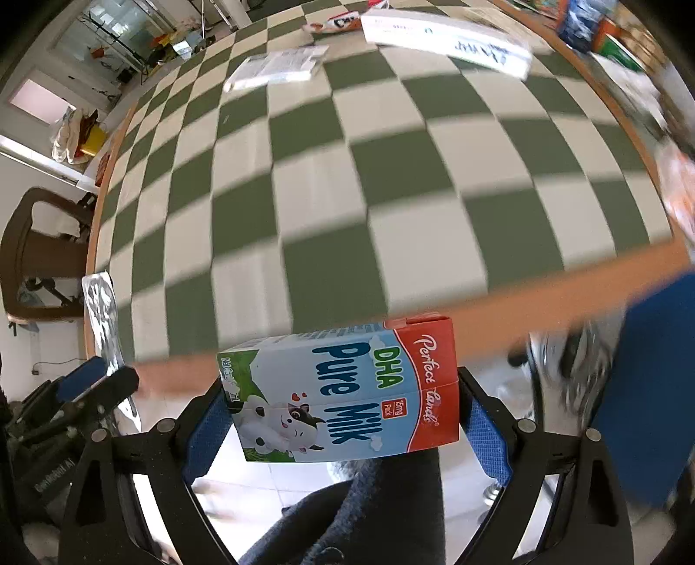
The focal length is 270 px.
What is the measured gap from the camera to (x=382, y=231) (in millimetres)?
200

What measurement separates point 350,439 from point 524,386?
3.235 feet

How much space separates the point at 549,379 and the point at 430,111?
506 millimetres

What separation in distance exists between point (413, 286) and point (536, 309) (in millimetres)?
100

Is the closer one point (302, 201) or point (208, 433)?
point (208, 433)

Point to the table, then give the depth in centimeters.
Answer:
(347,173), 21.3 centimeters

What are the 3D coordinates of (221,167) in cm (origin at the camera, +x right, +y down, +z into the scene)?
(-13.5, -14.1, 24.8)

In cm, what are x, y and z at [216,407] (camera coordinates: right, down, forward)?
(-4.7, 4.1, 8.5)

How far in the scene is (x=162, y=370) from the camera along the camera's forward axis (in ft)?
0.77

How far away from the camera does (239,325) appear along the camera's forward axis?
0.709 ft

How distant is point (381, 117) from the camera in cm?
21.5

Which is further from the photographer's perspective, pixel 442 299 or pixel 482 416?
pixel 442 299

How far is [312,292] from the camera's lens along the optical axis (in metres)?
0.21

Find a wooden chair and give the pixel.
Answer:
[39,252]

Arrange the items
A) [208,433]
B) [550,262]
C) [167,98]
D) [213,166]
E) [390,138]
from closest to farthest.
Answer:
[208,433]
[550,262]
[390,138]
[213,166]
[167,98]

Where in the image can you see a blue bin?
[652,383]

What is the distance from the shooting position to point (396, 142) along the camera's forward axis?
0.21 meters

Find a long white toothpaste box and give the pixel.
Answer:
(447, 41)

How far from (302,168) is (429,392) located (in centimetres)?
21.4

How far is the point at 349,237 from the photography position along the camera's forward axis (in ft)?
0.67

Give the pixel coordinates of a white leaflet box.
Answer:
[278, 67]

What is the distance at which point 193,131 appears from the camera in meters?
0.28
